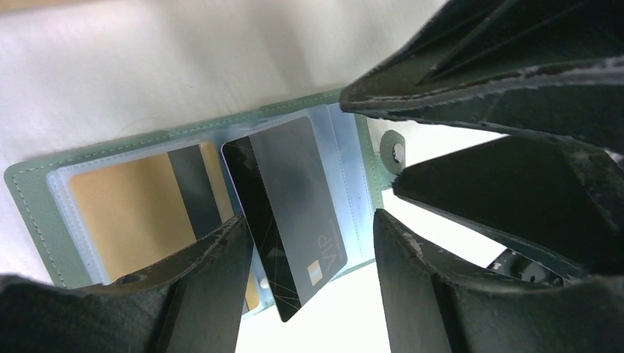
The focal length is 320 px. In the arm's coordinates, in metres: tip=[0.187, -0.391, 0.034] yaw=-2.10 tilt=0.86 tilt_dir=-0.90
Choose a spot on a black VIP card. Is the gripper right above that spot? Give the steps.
Black VIP card: pixel (291, 199)
Spot straight below the gripper: (309, 215)
Offset right in the image ≈ -0.010 m
Offset up in the image ≈ 0.008 m
Image right, in the arm's axes = (cos(yaw), sin(yaw)) = (cos(-2.10), sin(-2.10)) = (-0.505, -0.863)
Image up, in the arm's axes = (-sin(yaw), cos(yaw)) = (0.863, -0.505)
Move = offset right × image right + offset up × image up = -0.010 × (-0.505, -0.863) + 0.008 × (0.863, -0.505) = (0.012, 0.005) m
New position = tip + move = (0.187, -0.391) + (0.012, 0.005) = (0.199, -0.386) m
Distance to move = √(0.012² + 0.005²) = 0.013 m
Lined up (within 0.02 m)? 0.013 < 0.02, so yes
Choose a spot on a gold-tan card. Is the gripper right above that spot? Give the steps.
Gold-tan card: pixel (133, 213)
Spot straight below the gripper: (309, 215)
Offset right in the image ≈ -0.076 m
Offset up in the image ≈ 0.004 m
Image right, in the arm's axes = (cos(yaw), sin(yaw)) = (cos(-2.10), sin(-2.10)) = (-0.505, -0.863)
Image up, in the arm's axes = (-sin(yaw), cos(yaw)) = (0.863, -0.505)
Move = offset right × image right + offset up × image up = -0.076 × (-0.505, -0.863) + 0.004 × (0.863, -0.505) = (0.042, 0.064) m
New position = tip + move = (0.187, -0.391) + (0.042, 0.064) = (0.229, -0.327) m
Distance to move = √(0.042² + 0.064²) = 0.077 m
Lined up (within 0.02 m)? 0.077 ≥ 0.02, so no
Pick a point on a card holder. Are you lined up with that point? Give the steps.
Card holder: pixel (32, 184)
Spot straight below the gripper: (309, 215)
Offset right in the image ≈ -0.111 m
Offset up in the image ≈ 0.018 m
Image right, in the arm's axes = (cos(yaw), sin(yaw)) = (cos(-2.10), sin(-2.10)) = (-0.505, -0.863)
Image up, in the arm's axes = (-sin(yaw), cos(yaw)) = (0.863, -0.505)
Move = offset right × image right + offset up × image up = -0.111 × (-0.505, -0.863) + 0.018 × (0.863, -0.505) = (0.072, 0.087) m
New position = tip + move = (0.187, -0.391) + (0.072, 0.087) = (0.259, -0.304) m
Distance to move = √(0.072² + 0.087²) = 0.113 m
Lined up (within 0.02 m)? 0.113 ≥ 0.02, so no
